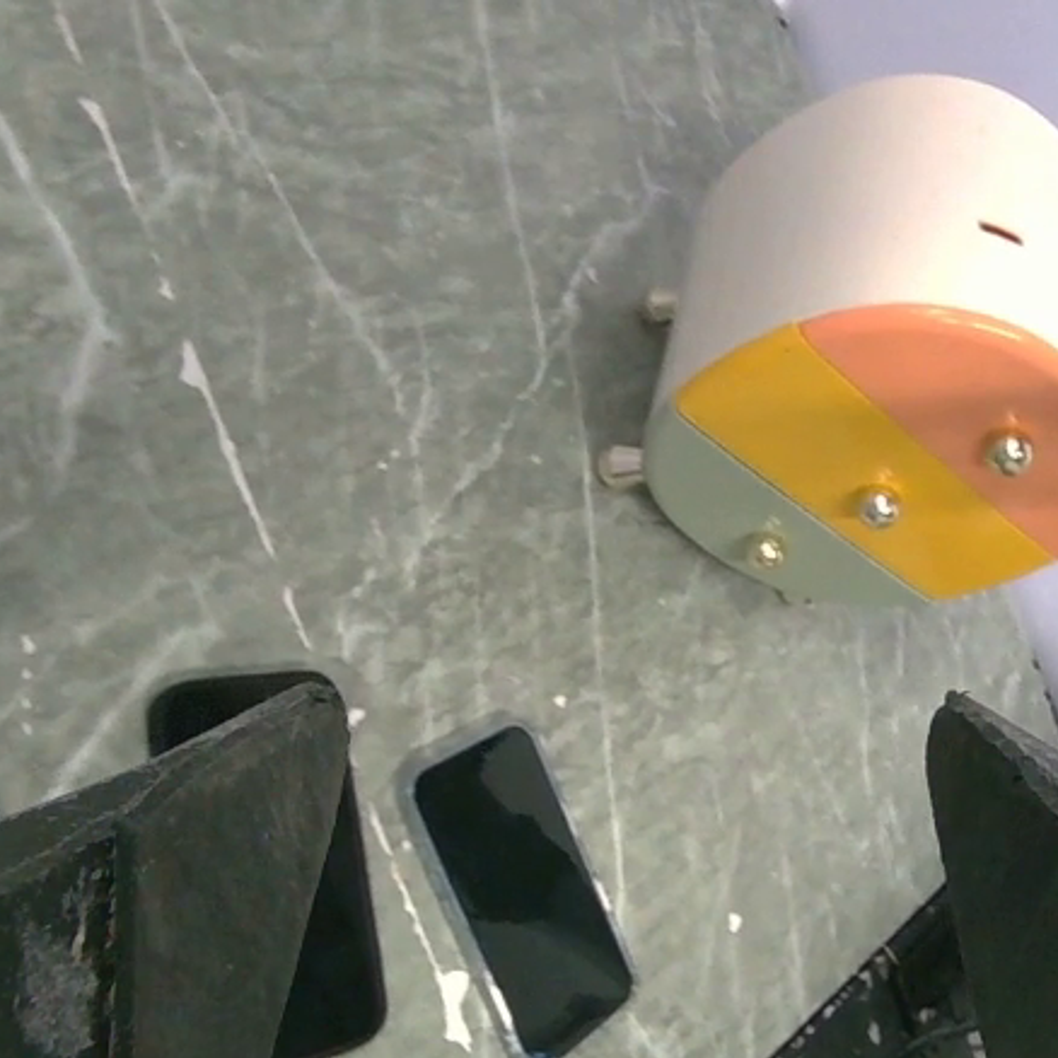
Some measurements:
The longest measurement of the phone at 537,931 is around 151 mm.
